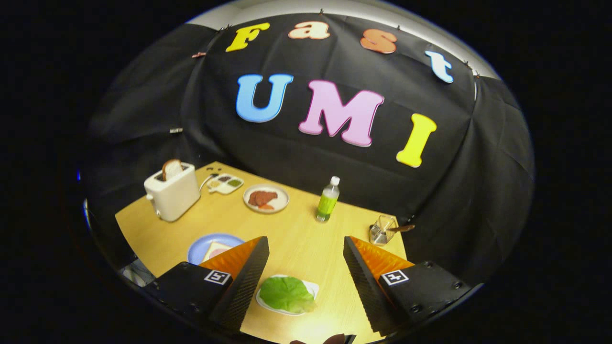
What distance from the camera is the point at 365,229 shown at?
0.599 metres

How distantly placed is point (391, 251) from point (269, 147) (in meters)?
0.810

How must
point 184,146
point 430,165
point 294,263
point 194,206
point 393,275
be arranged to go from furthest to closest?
1. point 184,146
2. point 430,165
3. point 194,206
4. point 294,263
5. point 393,275

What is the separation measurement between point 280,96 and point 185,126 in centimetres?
83.9

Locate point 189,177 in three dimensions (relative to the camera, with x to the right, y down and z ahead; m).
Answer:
(-0.447, -0.005, 0.452)

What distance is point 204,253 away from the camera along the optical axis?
0.321 metres

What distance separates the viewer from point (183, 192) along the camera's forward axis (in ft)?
1.403

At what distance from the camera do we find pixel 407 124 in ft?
1.996

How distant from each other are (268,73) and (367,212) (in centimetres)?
96.8

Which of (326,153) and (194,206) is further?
(326,153)

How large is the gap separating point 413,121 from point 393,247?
0.661m

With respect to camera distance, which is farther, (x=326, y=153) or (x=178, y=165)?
(x=326, y=153)

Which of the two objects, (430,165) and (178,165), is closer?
(178,165)

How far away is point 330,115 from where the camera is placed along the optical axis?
67.1cm

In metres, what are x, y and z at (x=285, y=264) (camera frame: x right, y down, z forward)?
(-0.073, 0.285, 0.385)

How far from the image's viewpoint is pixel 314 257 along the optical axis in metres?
0.431

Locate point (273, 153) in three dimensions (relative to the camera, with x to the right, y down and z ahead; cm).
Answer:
(-20.2, -15.4, 82.7)

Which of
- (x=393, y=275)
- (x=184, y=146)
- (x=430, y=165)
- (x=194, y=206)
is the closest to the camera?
(x=393, y=275)

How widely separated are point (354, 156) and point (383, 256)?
69.1 centimetres

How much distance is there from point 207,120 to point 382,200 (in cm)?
126.3

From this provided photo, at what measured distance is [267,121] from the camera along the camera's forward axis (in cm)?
75.0

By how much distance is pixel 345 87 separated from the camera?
59.5cm

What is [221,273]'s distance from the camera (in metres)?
0.061
